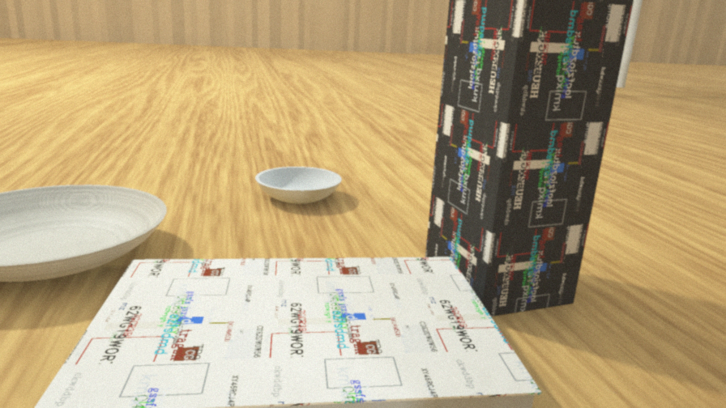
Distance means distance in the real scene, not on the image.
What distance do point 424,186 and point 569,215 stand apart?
27.6cm

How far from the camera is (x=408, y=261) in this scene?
318 millimetres

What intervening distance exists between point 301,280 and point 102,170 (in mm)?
406

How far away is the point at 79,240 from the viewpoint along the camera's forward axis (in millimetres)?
399

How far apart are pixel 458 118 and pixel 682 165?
577 mm

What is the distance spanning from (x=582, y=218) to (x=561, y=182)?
1.28 inches

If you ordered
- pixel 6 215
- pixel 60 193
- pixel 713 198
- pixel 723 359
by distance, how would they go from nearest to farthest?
1. pixel 723 359
2. pixel 6 215
3. pixel 60 193
4. pixel 713 198

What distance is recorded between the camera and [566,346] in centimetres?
30.2

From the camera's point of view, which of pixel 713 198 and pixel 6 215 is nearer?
pixel 6 215

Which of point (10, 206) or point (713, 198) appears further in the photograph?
point (713, 198)

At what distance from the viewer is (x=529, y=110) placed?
289mm

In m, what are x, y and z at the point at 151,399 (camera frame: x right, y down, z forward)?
(-0.077, 0.071, 0.193)

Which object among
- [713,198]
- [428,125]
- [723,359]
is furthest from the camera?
[428,125]

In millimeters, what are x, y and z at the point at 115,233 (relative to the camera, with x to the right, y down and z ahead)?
(-192, 23, 411)

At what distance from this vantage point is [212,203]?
0.503m

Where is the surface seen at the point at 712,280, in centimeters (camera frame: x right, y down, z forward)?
(26.0, 5.7, 39.5)

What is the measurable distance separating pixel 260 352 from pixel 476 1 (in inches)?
8.89

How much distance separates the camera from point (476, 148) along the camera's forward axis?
0.316 metres

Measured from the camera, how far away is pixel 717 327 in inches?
12.99

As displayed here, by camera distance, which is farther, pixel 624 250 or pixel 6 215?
pixel 624 250

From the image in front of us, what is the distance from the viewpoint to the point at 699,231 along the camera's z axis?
0.496 m

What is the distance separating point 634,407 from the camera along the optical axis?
254mm

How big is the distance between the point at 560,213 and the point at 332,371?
0.591 feet
